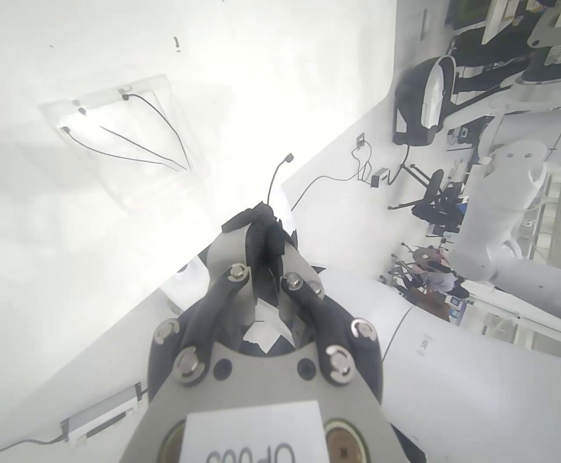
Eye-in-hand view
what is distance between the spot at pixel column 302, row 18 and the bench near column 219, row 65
0.166 m
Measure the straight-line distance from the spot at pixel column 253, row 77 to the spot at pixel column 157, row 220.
0.226 m
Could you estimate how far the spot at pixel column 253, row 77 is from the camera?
0.262 m
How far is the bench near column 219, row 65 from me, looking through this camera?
0.232 m
